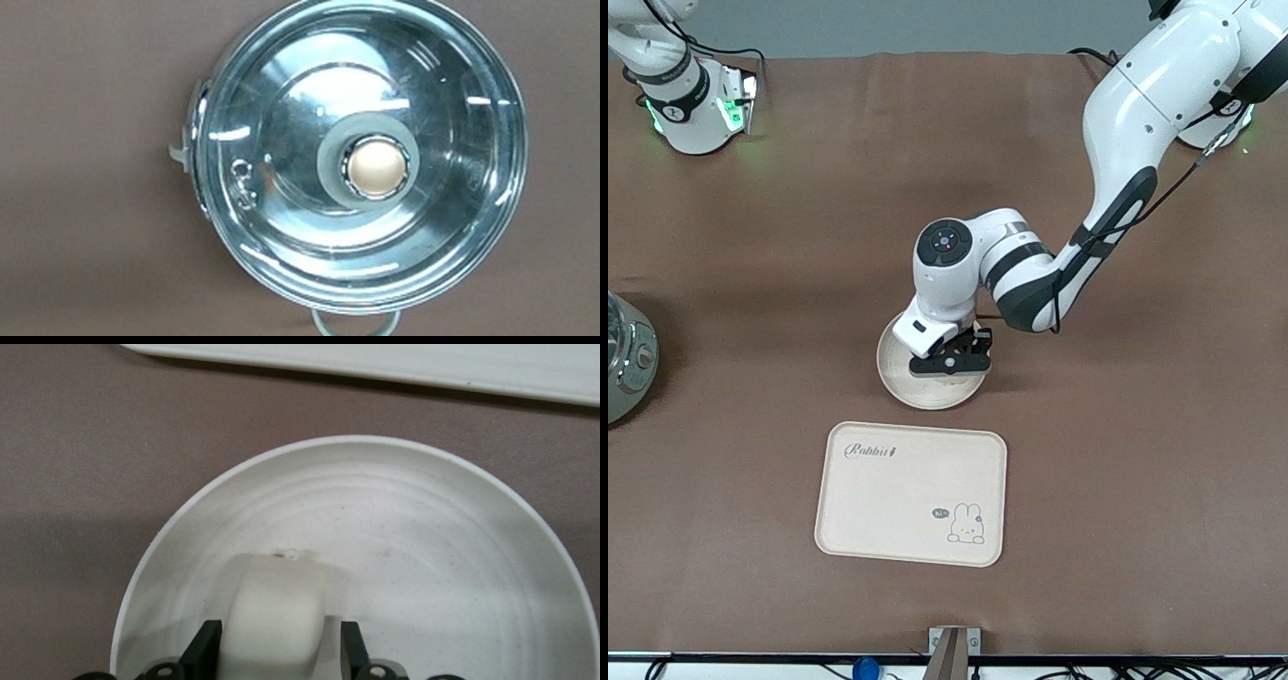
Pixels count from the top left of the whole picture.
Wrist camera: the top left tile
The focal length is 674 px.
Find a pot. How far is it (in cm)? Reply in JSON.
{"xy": [361, 165], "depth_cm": 43.8}
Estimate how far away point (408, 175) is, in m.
0.440
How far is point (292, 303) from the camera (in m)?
0.642
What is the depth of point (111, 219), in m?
0.632
